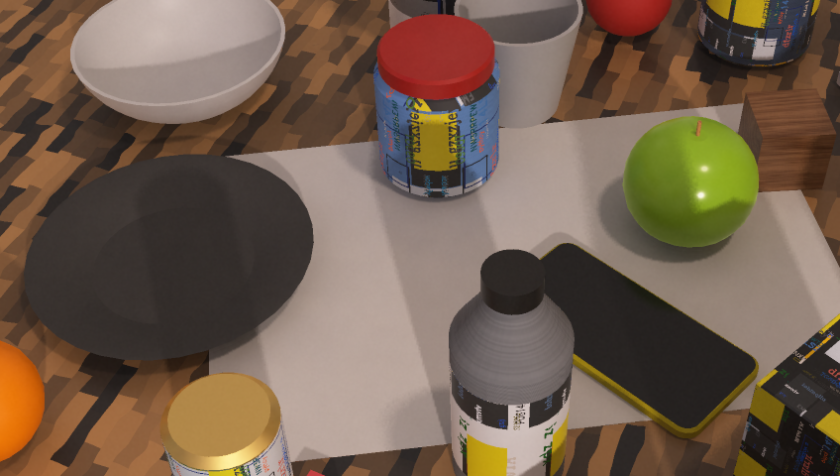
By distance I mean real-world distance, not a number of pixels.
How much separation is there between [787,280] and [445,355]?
8.67 inches

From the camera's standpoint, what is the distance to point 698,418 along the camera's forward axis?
676mm

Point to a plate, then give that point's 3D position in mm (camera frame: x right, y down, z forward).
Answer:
(168, 257), at (-162, 12, 786)

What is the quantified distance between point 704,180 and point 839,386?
0.666ft

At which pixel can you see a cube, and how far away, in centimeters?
[787, 138], 78.2 centimeters

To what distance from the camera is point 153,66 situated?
3.055ft

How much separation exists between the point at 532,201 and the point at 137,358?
279 mm

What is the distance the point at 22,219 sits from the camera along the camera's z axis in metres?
0.823

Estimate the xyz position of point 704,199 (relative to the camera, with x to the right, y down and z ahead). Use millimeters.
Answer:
(170, -23, 729)

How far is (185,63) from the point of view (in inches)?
36.75

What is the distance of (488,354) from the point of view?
57.6 cm

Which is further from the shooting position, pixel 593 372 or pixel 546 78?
pixel 546 78

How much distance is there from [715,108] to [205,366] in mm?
409

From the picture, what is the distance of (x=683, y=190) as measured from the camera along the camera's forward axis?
729mm

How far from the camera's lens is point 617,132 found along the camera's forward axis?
86.4cm

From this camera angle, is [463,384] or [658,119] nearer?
[463,384]

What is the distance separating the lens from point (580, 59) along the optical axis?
92.6 centimetres

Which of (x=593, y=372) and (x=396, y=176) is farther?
(x=396, y=176)

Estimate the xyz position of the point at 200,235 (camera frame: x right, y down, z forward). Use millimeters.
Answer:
(-144, -2, 799)
